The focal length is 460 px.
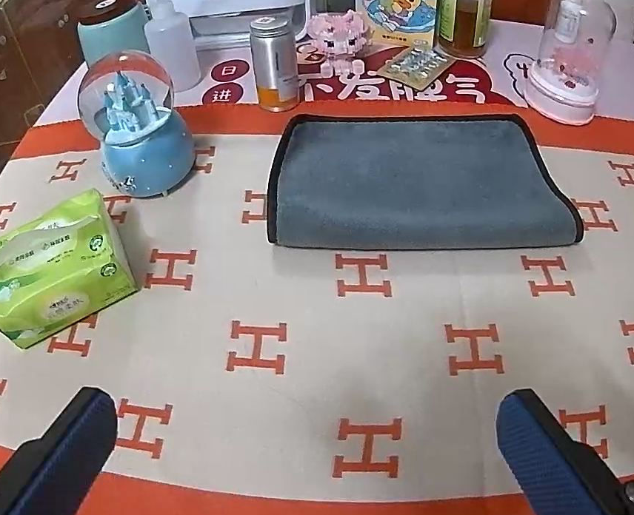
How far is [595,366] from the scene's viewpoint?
1.083ft

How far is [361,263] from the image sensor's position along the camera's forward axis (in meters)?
0.404

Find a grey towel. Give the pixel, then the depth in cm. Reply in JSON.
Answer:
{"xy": [416, 185], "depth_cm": 44.2}

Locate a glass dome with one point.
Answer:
(572, 66)

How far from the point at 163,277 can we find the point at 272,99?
262 millimetres

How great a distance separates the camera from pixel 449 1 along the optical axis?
0.557m

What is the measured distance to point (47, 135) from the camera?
56.5 centimetres

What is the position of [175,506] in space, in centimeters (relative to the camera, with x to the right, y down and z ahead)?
(-10.1, 18.0, 28.3)

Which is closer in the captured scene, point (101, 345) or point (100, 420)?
point (100, 420)

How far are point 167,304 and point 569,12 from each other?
0.552m

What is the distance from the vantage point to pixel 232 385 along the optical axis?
34.1 cm

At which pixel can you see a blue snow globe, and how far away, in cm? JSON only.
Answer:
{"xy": [142, 133], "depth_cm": 41.5}

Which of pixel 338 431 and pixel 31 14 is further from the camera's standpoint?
pixel 31 14

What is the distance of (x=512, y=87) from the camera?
0.576m

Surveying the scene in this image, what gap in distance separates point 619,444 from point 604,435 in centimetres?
1.7

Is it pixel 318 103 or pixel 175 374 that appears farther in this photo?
pixel 318 103

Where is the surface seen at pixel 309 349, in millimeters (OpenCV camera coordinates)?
(-6, 73, 357)

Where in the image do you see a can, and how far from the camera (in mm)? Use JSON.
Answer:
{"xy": [275, 63], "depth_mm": 495}

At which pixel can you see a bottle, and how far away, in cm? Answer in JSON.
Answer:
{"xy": [466, 0], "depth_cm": 54.3}

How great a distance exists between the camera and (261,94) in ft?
1.749

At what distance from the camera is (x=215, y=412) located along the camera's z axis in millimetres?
328

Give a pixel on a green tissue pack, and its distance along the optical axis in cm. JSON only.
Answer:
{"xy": [57, 270], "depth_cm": 33.9}

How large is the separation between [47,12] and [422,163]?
114.6cm
